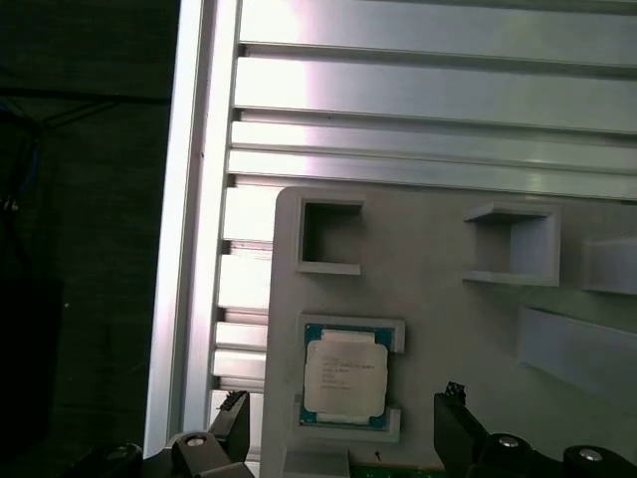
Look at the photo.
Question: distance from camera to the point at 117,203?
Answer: ~108.6 cm

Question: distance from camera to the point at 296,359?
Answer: ~22.2 cm

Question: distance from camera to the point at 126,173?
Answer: ~108.8 cm

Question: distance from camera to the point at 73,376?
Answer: ~107.2 cm

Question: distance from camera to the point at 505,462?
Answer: ~9.6 cm

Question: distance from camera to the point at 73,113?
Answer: ~99.7 cm

